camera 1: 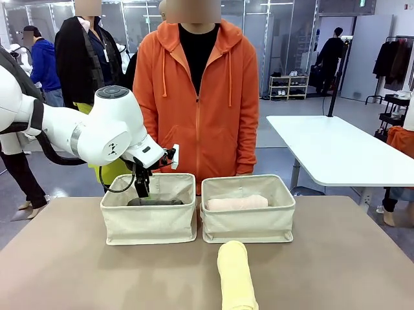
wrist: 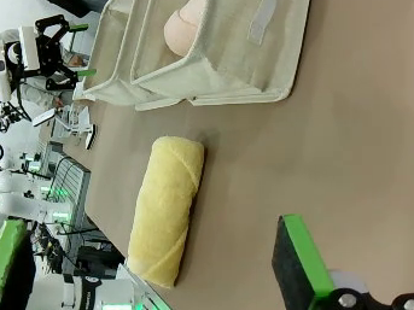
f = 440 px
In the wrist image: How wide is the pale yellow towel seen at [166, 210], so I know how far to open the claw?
About 8.0 cm.
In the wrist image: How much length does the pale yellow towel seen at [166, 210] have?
About 21.1 cm.
